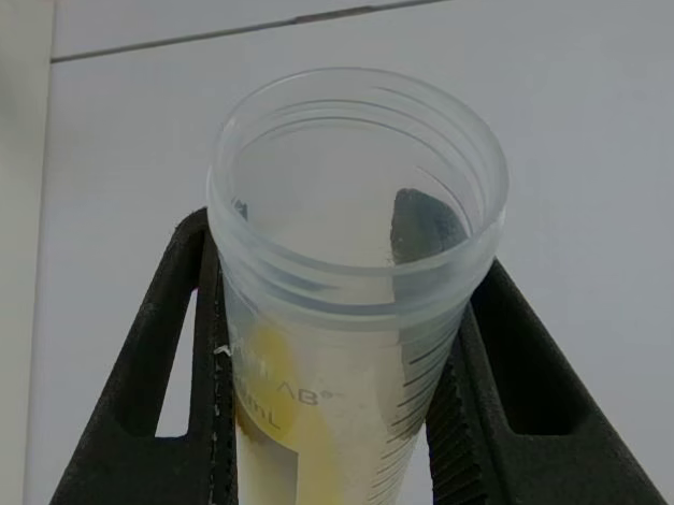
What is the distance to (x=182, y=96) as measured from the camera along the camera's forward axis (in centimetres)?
39.9

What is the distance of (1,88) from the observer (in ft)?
1.17

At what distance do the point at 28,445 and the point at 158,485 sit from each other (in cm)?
31.2

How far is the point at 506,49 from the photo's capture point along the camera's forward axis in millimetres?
388

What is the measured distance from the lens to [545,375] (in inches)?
3.67

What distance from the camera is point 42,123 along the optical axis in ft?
1.31

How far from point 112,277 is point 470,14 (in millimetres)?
245

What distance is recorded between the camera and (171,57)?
40.8 centimetres

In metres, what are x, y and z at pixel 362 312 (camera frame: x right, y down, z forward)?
(0.003, 0.007, 0.088)

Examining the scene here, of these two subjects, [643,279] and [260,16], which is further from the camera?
[260,16]

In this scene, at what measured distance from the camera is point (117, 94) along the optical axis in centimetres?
40.5

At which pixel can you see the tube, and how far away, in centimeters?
[349,286], 8.6 centimeters

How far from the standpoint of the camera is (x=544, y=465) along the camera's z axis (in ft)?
0.26

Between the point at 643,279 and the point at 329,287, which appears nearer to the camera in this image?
the point at 329,287

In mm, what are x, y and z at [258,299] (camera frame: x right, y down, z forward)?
(-11, 6, 91)

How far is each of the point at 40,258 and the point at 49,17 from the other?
0.16 metres

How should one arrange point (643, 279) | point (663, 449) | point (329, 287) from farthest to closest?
point (643, 279)
point (663, 449)
point (329, 287)
